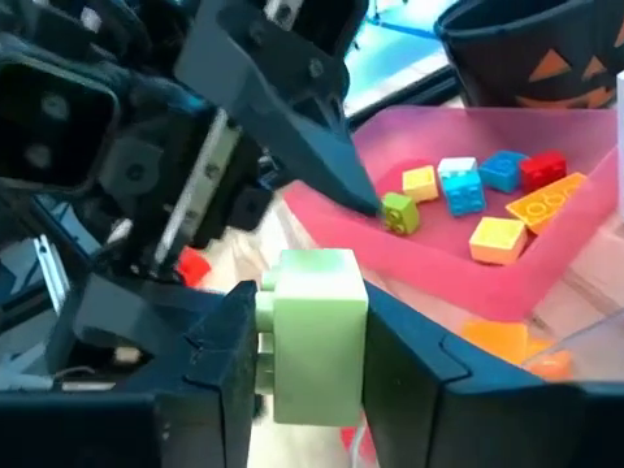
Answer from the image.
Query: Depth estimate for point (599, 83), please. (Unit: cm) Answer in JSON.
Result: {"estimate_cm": 41.2}
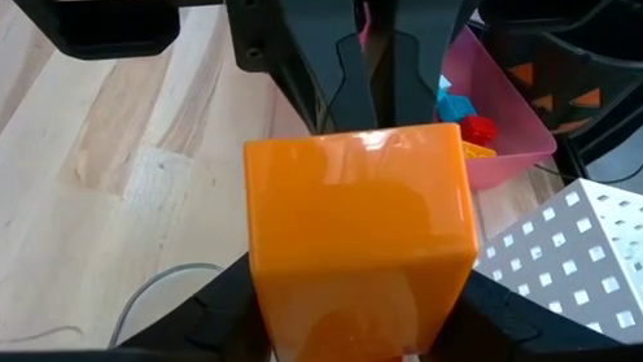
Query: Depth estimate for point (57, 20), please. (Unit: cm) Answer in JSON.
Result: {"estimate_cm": 12.1}
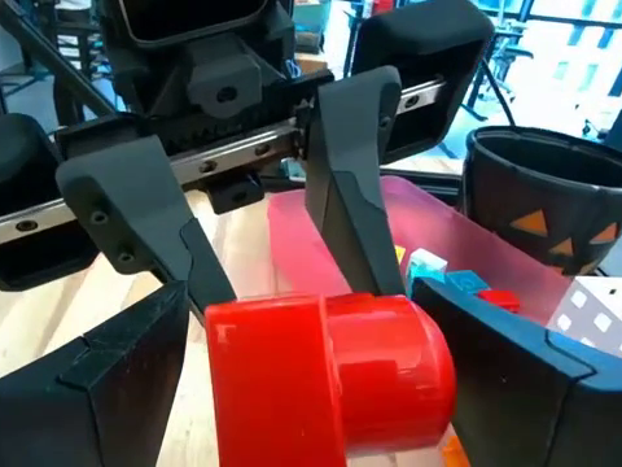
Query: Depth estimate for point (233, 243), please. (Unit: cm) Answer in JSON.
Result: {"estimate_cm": 47.4}
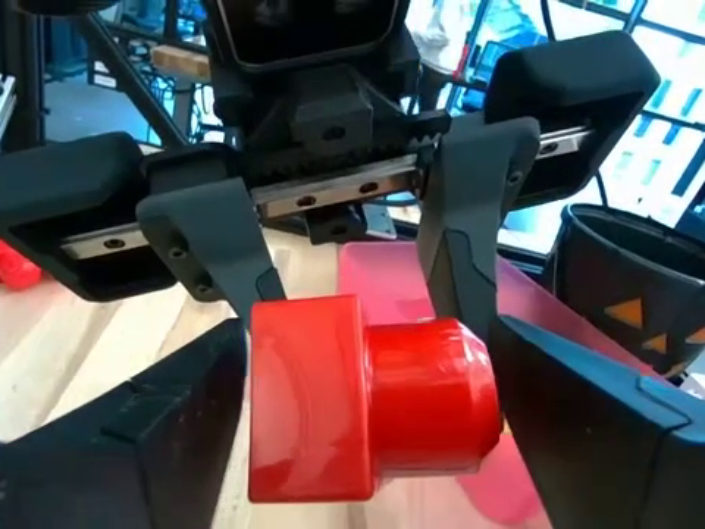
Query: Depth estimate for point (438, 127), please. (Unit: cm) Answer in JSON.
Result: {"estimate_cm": 14.4}
